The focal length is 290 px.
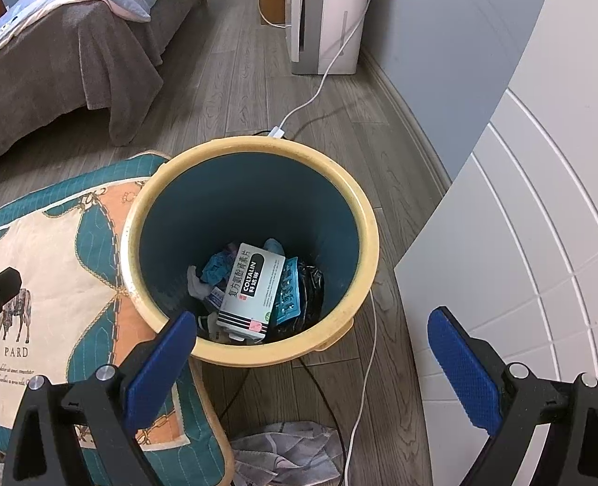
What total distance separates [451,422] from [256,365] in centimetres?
31.7

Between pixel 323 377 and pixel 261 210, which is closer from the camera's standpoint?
pixel 261 210

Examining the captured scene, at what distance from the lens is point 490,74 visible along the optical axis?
0.358m

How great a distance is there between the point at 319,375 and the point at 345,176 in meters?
0.324

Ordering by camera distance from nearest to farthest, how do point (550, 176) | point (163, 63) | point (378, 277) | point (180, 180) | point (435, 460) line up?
1. point (550, 176)
2. point (180, 180)
3. point (435, 460)
4. point (378, 277)
5. point (163, 63)

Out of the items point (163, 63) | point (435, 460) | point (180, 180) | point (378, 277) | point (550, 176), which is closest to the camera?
point (550, 176)

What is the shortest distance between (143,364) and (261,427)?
0.415 m

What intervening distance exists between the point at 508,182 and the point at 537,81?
0.101 meters

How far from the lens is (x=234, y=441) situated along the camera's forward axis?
0.334 meters

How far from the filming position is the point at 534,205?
183mm

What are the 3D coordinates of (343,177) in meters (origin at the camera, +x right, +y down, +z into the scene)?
(0.050, -0.072, 0.312)

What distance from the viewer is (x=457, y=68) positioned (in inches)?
17.42

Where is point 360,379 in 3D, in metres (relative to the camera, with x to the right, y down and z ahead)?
(0.101, 0.231, 0.440)

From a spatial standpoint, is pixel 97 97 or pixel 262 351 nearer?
pixel 262 351

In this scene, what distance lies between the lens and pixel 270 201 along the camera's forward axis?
0.395m

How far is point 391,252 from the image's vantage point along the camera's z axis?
0.561m

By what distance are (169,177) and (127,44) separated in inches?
25.67

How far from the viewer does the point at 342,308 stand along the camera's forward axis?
0.236 metres

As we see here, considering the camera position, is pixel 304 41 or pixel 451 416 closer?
pixel 451 416

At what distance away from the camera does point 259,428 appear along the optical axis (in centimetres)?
39.2

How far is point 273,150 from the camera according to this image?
1.096 feet

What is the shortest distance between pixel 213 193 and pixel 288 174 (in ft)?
0.325

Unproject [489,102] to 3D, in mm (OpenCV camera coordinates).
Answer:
(337, -248, 383)
